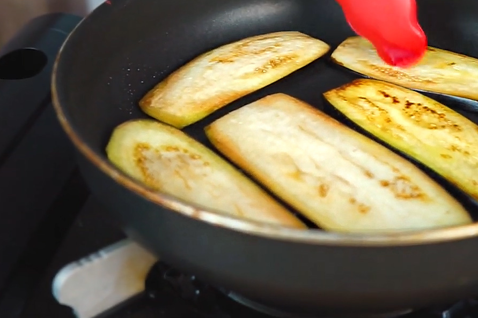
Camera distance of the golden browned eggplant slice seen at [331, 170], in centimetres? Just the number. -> 42.4
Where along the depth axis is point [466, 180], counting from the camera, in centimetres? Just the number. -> 42.8
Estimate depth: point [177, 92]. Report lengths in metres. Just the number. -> 0.473
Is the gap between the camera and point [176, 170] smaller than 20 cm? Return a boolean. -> False
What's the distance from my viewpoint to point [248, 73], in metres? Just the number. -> 0.489
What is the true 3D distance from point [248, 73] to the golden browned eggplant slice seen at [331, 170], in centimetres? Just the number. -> 8.6
